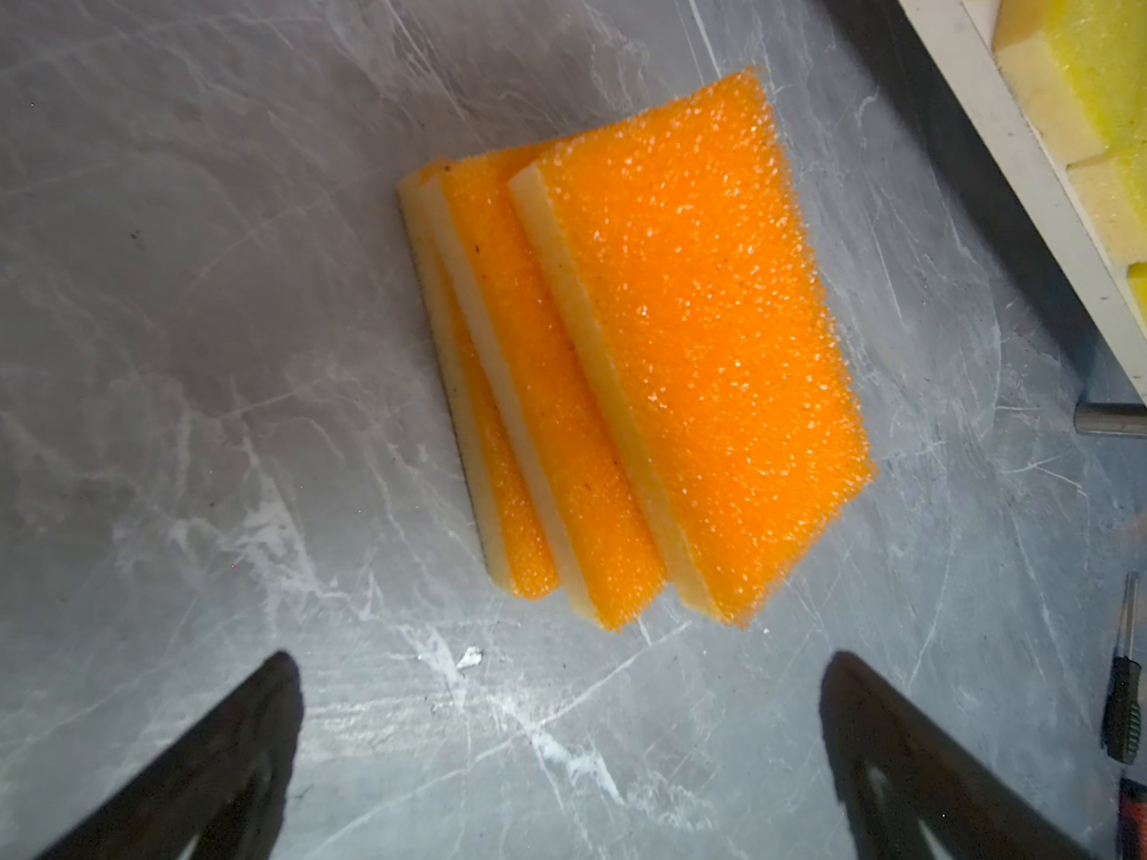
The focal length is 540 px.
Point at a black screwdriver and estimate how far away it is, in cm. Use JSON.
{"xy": [1120, 713], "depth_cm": 43.8}
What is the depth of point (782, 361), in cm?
14.2
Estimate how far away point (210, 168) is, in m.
0.132
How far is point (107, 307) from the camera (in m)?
0.122
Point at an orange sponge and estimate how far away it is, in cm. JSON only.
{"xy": [521, 565], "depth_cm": 15.3}
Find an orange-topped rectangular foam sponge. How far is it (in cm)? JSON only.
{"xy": [655, 204], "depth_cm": 12.1}
